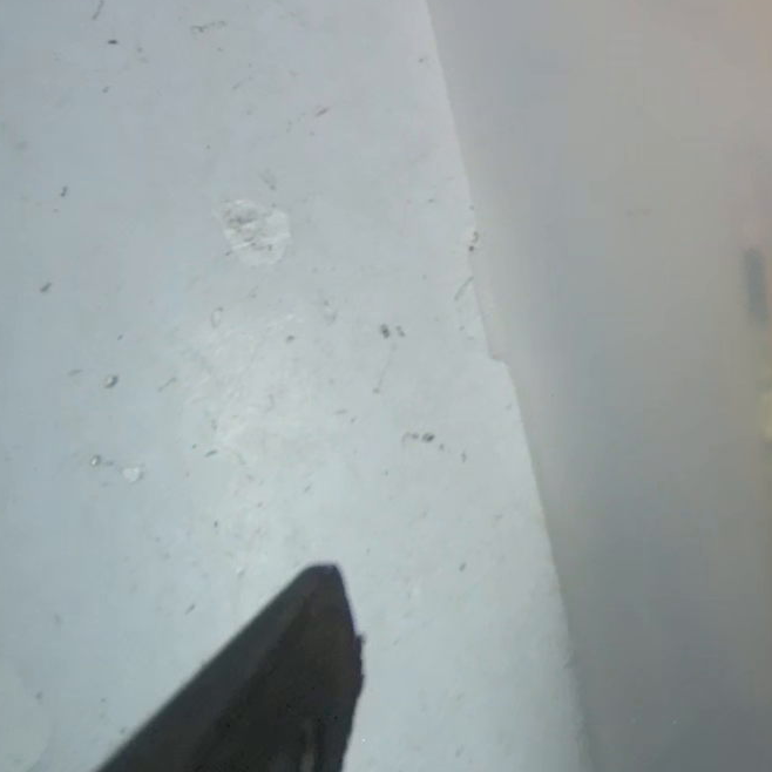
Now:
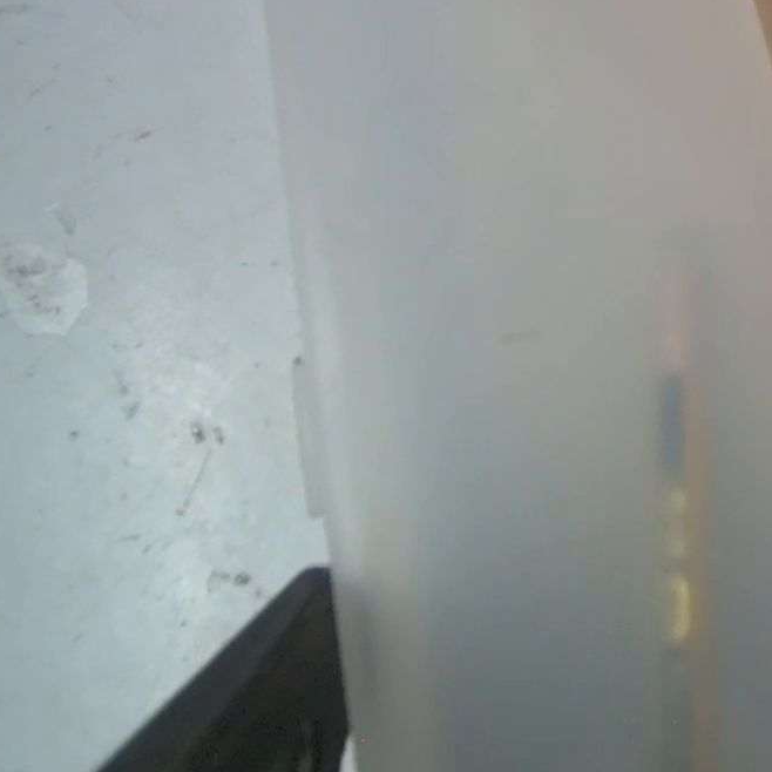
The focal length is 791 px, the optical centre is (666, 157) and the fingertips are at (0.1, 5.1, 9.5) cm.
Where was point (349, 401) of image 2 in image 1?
[502, 292]
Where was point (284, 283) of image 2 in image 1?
[440, 214]
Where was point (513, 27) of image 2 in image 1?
[605, 2]
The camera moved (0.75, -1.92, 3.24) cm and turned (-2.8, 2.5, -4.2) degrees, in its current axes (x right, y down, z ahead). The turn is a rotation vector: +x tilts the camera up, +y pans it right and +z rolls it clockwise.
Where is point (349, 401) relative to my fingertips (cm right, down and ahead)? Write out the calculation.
Same point in image 1: (502, 292)
Lens distortion: small
With the camera's turn undone = (502, 292) rotated by (2.8, -2.5, 4.2) degrees = (459, 240)
Parallax in y = 240 - 401 = -161 px
Pixels from centre = 240 - 157 = 83 px
Depth = (focal length * move down - pixels from centre * move ahead) / parallax = (791 * (-1.92) - 83 * 3.24) / (-161) = (-1518.72 - 268.92) / (-161) = -1787.64 / (-161) = 11.1 cm
Right of the camera: about -4.5 cm
Down from the camera: about 3.2 cm
Offset = (right, down, depth) - fingertips = (-4.5, 3.2, 11.1) - (0.1, 5.1, 9.5) = (-4.6, -1.9, 1.6) cm
Between the fingers? no
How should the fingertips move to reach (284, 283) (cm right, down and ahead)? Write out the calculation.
Same point in image 1: (440, 214)
Lens distortion: small
With the camera's turn undone = (440, 214) rotated by (2.8, -2.5, 4.2) degrees = (400, 158)
Parallax in y = 158 - 283 = -125 px
Pixels from centre = 158 - 157 = 1 px
Depth = (focal length * move down - pixels from centre * move ahead) / parallax = (791 * (-1.92) - 1 * 3.24) / (-125) = (-1518.72 - 3.24) / (-125) = -1521.96 / (-125) = 12.2 cm
Right of the camera = (x - centre x) * depth / focal length = (284 - 666) * 12.2 / 791 = -5.9 cm
Down from the camera = (y - centre y) * depth / focal length = (283 - 157) * 12.2 / 791 = 1.9 cm
Offset = (right, down, depth) - fingertips = (-5.9, 1.9, 12.2) - (0.1, 5.1, 9.5) = (-6.0, -3.2, 2.7) cm
Between the fingers? no
